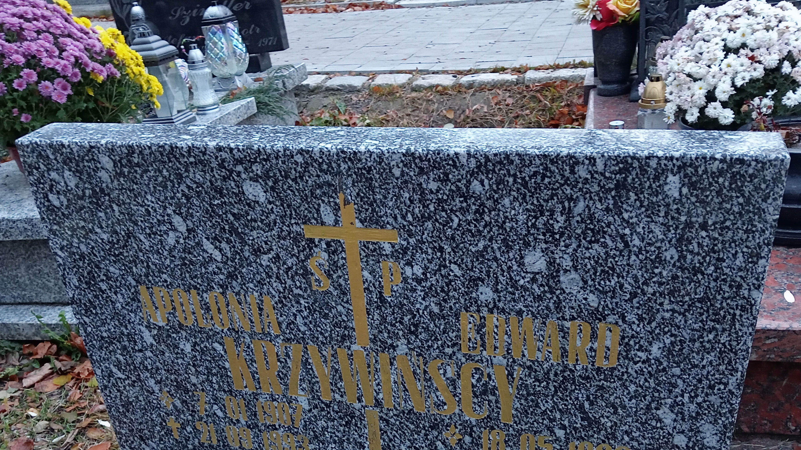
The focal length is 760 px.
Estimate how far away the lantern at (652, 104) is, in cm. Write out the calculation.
Edge pixels: (652, 73), (652, 128)
Physical span: about 15.4 cm
Apparent span = 128 - 73 = 55 px
Depth = focal length * physical span / apparent span = 760 * 15.4 / 55 = 212.8 cm
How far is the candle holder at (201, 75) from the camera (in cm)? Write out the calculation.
Edge pixels: (191, 44), (209, 112)
Physical span: about 25.5 cm
Apparent span = sqrt((209 - 191)^2 + (112 - 44)^2) = 70 px
Depth = focal length * physical span / apparent span = 760 * 25.5 / 70 = 276.9 cm
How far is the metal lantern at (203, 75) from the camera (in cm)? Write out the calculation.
Edge pixels: (191, 45), (209, 112)
Physical span: about 25.3 cm
Apparent span = sqrt((209 - 191)^2 + (112 - 45)^2) = 69 px
Depth = focal length * physical span / apparent span = 760 * 25.3 / 69 = 278.7 cm
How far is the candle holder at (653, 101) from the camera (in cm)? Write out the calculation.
Edge pixels: (653, 73), (652, 129)
Physical span: about 15.4 cm
Apparent span = sqrt((653 - 652)^2 + (129 - 73)^2) = 56 px
Depth = focal length * physical span / apparent span = 760 * 15.4 / 56 = 209.0 cm
